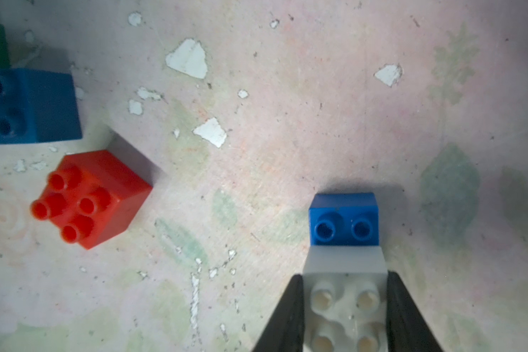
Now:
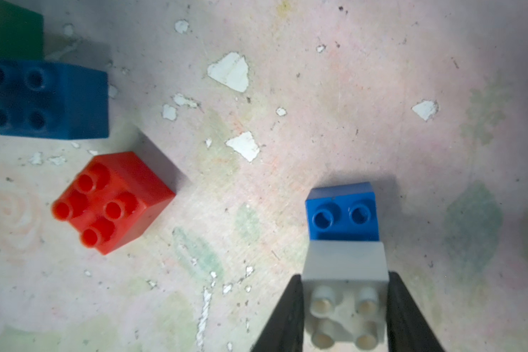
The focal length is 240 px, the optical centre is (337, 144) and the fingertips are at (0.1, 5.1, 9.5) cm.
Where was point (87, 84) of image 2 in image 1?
[51, 87]
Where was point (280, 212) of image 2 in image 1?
[254, 194]
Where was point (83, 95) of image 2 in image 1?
[48, 98]
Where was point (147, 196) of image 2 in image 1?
[121, 191]
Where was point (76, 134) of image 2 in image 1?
[45, 137]
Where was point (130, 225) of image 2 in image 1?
[108, 219]
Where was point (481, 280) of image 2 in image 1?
[463, 243]
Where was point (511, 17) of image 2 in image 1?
out of view
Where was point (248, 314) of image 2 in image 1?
[235, 295]
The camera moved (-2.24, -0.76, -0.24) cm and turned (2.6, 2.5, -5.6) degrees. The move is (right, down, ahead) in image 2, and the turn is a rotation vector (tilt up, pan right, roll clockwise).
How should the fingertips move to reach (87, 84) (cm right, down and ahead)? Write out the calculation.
Same point in image 1: (51, 87)
Lens distortion: small
Without the rotation = (51, 87) rotated by (-2.6, -2.5, 5.6) degrees = (35, 66)
Parallax in x = 35 - 87 = -52 px
Pixels from centre = 35 - 337 = -302 px
Depth = (focal length * move right - pixels from centre * move ahead) / parallax = (240 * (-2.24) - (-302) * (-0.24)) / (-52) = (-537.6 - 72.48) / (-52) = -610.08 / (-52) = 11.7 cm
Right of the camera: about -12.2 cm
Down from the camera: about -2.7 cm
Offset = (right, down, depth) - fingertips = (-12.2, -2.7, 11.7) - (0.1, 5.1, 9.5) = (-12.3, -7.8, 2.2) cm
Would the fingertips close on that exact spot? no
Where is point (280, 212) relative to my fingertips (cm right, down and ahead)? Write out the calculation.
Same point in image 1: (254, 194)
Lens distortion: small
Without the rotation = (254, 194) rotated by (-2.6, -2.5, 5.6) degrees = (236, 197)
Parallax in x = 236 - 280 = -44 px
Pixels from centre = 236 - 337 = -101 px
Depth = (focal length * move right - pixels from centre * move ahead) / parallax = (240 * (-2.24) - (-101) * (-0.24)) / (-44) = (-537.6 - 24.24) / (-44) = -561.84 / (-44) = 12.8 cm
Right of the camera: about -3.0 cm
Down from the camera: about 3.4 cm
Offset = (right, down, depth) - fingertips = (-3.0, 3.4, 12.8) - (0.1, 5.1, 9.5) = (-3.1, -1.7, 3.3) cm
Would the fingertips close on that exact spot? no
